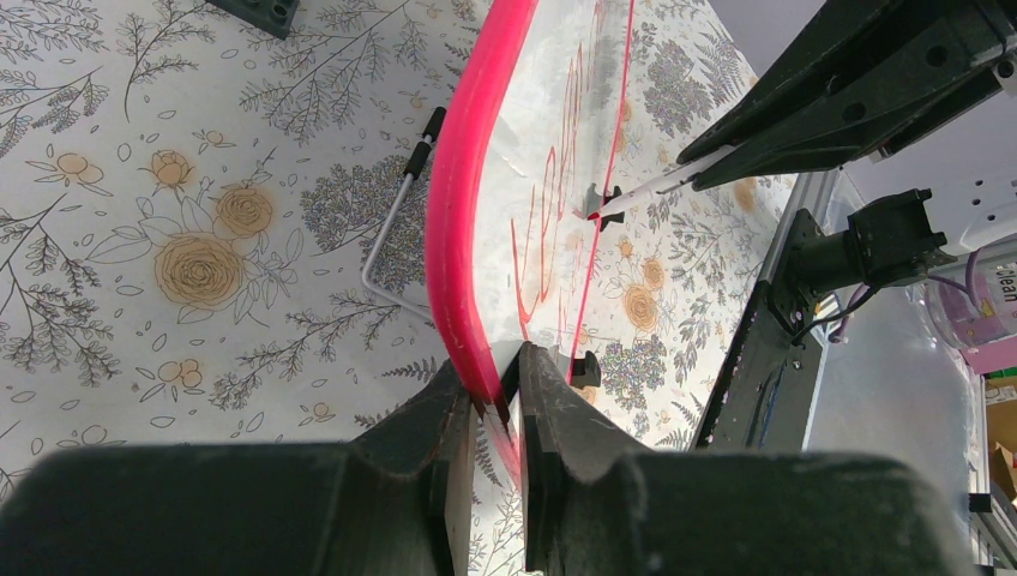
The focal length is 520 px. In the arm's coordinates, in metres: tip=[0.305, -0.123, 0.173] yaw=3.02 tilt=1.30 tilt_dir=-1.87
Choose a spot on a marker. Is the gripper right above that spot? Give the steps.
Marker: at (679, 177)
Going straight down, the gripper lands at: (340, 421)
Offset right in the picture ≈ 0.117 m
Offset up in the picture ≈ 0.115 m
Picture right, in the arm's axes = (cos(yaw), sin(yaw)) = (cos(3.02), sin(3.02)) = (-0.993, 0.121)
Picture up, in the arm's axes = (-sin(yaw), cos(yaw)) = (-0.121, -0.993)
Move = offset right · picture right + offset up · picture up = 0.117 · (-0.993, 0.121) + 0.115 · (-0.121, -0.993) = (-0.130, -0.100) m
New position = tip + move = (0.305, -0.123) + (-0.130, -0.100) = (0.175, -0.223) m
Length of the move = √((-0.130)² + (-0.100)²) = 0.164 m
Lined up (within 0.02 m)? 0.164 ≥ 0.02, so no
